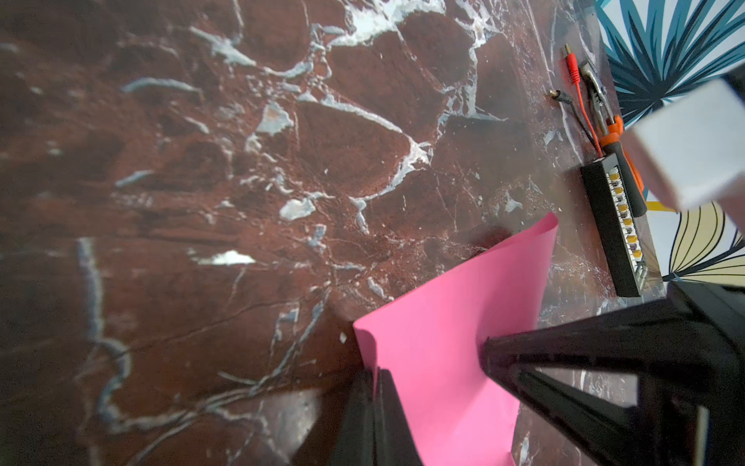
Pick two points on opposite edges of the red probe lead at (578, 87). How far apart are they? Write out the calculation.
True size: about 12.7 cm
Edges: (566, 44), (596, 149)
Apparent size = sqrt((596 - 566)^2 + (149 - 44)^2) = 109 px
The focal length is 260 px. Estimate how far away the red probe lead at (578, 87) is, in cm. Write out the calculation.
Distance from the camera = focal length * true size / apparent size = 260 * 12.7 / 109 = 30.3 cm
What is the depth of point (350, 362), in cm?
9.8
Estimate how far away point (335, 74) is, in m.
0.115
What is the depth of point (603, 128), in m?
0.341
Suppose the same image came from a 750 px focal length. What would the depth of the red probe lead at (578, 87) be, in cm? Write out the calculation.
Distance from the camera = focal length * true size / apparent size = 750 * 12.7 / 109 = 87.4 cm
